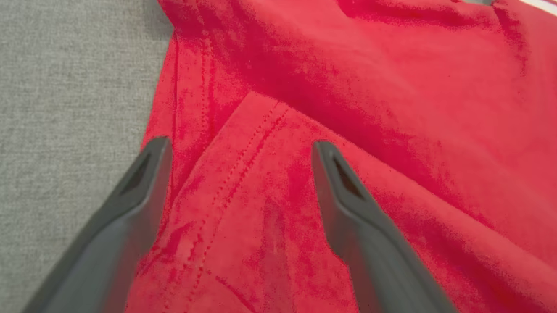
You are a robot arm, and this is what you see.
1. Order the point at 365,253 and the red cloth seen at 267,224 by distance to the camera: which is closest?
the point at 365,253
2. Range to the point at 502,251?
0.142 meters
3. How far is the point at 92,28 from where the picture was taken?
0.150 meters
